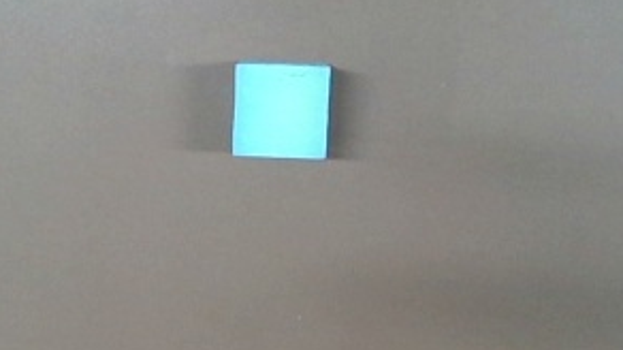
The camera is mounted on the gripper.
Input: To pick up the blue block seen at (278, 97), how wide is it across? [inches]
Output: 2.3 inches
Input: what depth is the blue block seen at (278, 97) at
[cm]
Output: 52.7 centimeters
